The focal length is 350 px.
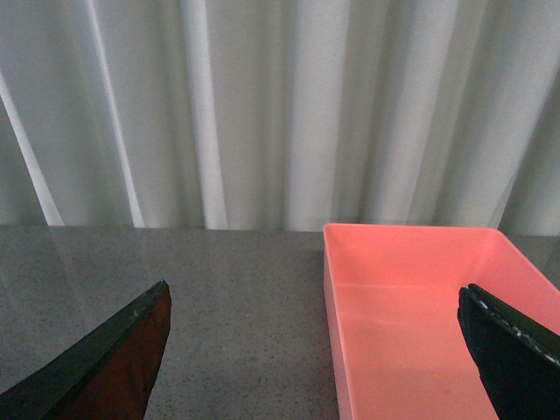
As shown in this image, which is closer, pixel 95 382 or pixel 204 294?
pixel 95 382

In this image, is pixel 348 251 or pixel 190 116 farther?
pixel 190 116

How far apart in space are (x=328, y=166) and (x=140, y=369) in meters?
0.545

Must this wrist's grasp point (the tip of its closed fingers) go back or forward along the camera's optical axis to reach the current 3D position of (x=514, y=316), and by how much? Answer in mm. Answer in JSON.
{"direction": "back", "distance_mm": 19}

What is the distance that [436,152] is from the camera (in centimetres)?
59.2

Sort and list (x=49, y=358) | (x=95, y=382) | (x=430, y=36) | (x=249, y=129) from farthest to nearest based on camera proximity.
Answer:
(x=249, y=129), (x=430, y=36), (x=49, y=358), (x=95, y=382)

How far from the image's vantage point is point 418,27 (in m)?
0.483

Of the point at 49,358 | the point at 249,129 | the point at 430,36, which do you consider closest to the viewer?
the point at 49,358

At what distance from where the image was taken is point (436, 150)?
58.9 cm

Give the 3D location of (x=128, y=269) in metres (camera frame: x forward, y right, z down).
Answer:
(0.559, -0.245, 0.090)

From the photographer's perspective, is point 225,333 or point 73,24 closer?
point 225,333

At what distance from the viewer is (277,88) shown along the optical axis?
562 millimetres

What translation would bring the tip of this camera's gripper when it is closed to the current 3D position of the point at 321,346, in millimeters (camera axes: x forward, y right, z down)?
(332, 43, 142)

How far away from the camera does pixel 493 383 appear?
0.085 metres

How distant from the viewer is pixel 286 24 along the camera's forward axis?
0.509 metres

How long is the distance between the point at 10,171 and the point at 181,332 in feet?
1.581

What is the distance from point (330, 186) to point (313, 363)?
1.026 ft

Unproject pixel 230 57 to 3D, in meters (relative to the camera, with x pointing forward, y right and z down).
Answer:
(0.517, -0.074, -0.234)

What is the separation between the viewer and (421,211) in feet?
2.124

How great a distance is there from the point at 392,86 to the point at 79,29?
0.485 m

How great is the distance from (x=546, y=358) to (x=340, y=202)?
1.936 ft

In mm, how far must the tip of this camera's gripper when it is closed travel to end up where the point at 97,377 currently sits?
55

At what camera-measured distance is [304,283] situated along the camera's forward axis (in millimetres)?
537

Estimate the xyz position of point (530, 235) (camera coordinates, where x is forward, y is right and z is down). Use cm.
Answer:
(67.7, 49.1, 4.2)

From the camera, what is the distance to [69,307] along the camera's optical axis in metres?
0.483

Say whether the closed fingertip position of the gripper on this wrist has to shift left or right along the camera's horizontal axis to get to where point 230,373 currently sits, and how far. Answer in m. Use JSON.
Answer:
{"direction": "left", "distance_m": 0.065}

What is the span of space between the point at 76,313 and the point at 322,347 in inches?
13.21
